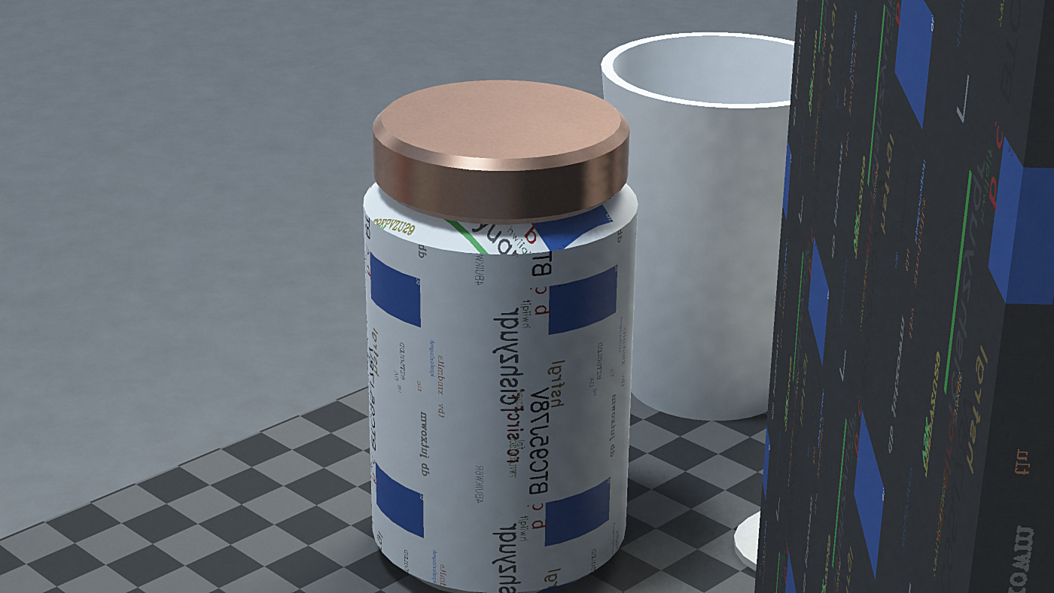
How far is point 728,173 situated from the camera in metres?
0.483

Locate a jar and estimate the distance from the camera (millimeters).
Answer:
(500, 334), 404 millimeters

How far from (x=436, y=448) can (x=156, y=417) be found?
2.147 m

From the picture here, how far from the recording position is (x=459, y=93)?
16.97 inches

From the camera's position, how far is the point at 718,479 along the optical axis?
492 millimetres

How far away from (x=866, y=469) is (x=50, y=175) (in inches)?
125.75

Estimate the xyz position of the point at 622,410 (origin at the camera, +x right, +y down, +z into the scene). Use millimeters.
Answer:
(22, 27, 433)

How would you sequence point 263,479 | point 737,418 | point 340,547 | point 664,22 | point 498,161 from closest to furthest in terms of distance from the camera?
point 498,161 < point 340,547 < point 263,479 < point 737,418 < point 664,22

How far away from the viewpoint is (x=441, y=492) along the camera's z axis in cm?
42.4

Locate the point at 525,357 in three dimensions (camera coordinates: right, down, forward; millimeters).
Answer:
(0, 13, 407)

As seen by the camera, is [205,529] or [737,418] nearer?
[205,529]

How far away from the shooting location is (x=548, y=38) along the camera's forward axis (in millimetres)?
4139

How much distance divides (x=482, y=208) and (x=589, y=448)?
2.58 inches

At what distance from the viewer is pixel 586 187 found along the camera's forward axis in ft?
1.312

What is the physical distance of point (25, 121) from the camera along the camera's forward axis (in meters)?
3.593

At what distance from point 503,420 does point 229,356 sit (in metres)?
2.305

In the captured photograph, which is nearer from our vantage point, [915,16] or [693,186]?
[915,16]

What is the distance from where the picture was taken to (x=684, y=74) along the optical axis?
53.4cm
